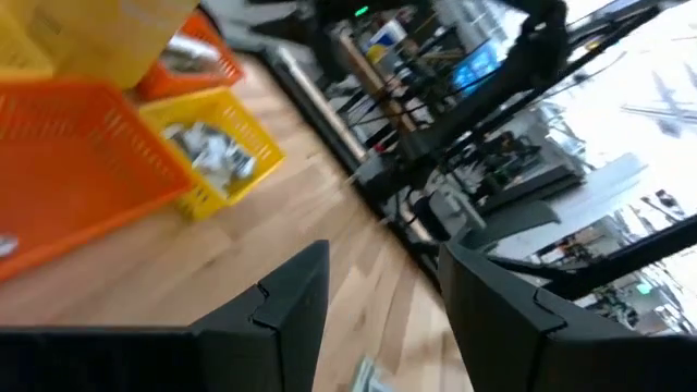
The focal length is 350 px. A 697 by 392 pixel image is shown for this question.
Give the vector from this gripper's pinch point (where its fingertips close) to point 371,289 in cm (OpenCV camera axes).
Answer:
(2.2, 11.8, 42.6)

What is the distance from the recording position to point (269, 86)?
2.195 feet

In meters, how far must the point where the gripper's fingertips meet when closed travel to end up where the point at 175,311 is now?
0.239

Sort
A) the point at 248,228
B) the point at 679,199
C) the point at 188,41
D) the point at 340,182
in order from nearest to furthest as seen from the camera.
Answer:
the point at 248,228 < the point at 188,41 < the point at 340,182 < the point at 679,199

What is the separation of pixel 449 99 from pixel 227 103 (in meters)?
1.679

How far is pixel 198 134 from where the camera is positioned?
39.1cm

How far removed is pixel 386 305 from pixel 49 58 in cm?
47.8

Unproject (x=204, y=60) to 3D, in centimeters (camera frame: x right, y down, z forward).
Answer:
(-18.4, -17.4, 44.0)

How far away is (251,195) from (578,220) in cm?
438.5

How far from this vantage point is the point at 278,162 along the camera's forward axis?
0.420 m

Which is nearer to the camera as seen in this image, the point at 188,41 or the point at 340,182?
the point at 188,41

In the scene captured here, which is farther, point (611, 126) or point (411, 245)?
point (611, 126)

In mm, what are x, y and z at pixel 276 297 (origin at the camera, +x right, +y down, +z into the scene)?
(-14, 19, 68)

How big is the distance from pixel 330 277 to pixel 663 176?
457.3cm

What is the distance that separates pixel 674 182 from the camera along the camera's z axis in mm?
3593

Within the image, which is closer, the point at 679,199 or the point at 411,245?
the point at 411,245

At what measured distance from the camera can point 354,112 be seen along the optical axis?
2878 mm

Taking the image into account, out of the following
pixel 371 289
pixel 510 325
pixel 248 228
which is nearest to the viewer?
pixel 510 325

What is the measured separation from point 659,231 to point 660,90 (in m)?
4.194

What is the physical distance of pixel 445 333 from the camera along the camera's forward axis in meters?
0.649

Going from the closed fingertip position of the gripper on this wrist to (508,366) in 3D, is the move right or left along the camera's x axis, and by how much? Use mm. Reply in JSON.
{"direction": "right", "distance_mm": 20}

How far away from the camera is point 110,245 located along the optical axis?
27.0 centimetres

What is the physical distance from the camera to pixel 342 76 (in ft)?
1.300

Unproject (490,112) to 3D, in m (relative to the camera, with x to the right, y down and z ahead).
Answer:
(0.244, -0.151, 0.614)

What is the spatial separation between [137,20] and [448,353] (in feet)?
2.049

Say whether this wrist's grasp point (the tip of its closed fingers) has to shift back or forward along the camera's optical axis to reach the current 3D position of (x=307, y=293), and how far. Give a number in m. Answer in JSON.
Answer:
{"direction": "back", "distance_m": 0.032}

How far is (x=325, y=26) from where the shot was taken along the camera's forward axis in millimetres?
384
